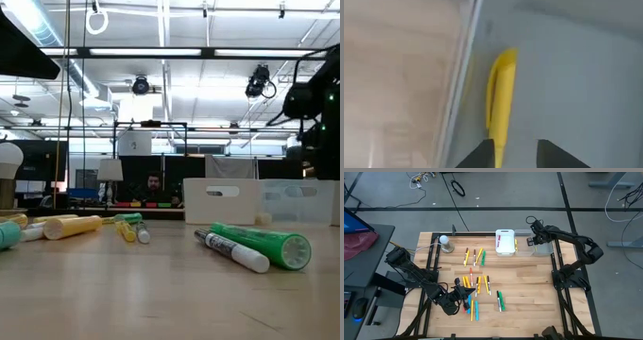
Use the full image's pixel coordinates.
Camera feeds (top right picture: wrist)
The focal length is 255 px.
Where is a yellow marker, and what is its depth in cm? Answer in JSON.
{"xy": [501, 93], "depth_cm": 15.6}
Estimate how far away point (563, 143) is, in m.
0.178
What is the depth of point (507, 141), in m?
0.173
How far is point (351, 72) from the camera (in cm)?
16.4
